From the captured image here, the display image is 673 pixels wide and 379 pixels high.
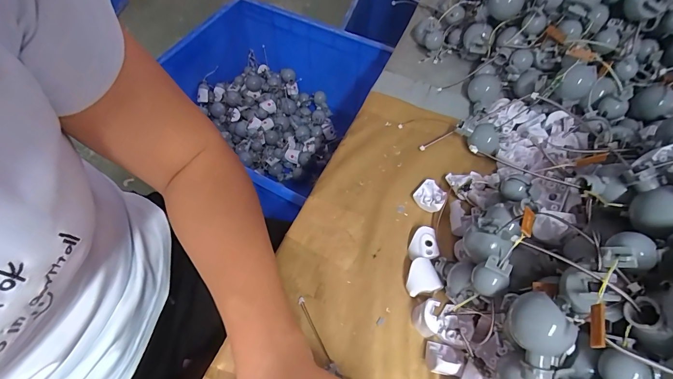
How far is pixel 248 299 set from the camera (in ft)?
0.80

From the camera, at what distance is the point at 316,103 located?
3.092 feet

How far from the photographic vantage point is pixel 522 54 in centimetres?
42.9

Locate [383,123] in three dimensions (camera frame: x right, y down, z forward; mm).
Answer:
(58, -81, 440)

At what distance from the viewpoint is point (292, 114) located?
0.88m

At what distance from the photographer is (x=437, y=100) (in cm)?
46.9

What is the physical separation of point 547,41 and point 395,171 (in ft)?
0.84

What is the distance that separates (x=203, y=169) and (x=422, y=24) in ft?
1.34

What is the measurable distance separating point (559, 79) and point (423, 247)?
9.49 inches

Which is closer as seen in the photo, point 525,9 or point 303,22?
point 525,9

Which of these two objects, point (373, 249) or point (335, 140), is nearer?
point (373, 249)

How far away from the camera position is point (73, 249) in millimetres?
221

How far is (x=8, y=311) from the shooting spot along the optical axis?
190 mm

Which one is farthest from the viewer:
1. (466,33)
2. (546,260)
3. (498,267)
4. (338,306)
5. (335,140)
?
(335,140)

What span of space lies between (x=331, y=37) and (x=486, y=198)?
648 millimetres

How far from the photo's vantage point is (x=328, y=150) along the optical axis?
2.791ft

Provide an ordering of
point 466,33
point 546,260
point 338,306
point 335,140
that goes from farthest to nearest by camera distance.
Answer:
1. point 335,140
2. point 466,33
3. point 338,306
4. point 546,260

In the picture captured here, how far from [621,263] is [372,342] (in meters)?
0.19

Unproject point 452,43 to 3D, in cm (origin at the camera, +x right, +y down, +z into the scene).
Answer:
(16.5, -20.7, 50.4)

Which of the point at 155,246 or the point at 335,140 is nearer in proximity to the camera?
the point at 155,246

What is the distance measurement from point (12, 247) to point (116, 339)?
174mm

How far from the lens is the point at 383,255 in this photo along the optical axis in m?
0.34

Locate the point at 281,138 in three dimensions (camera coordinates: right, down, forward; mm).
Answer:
(-132, -124, 856)
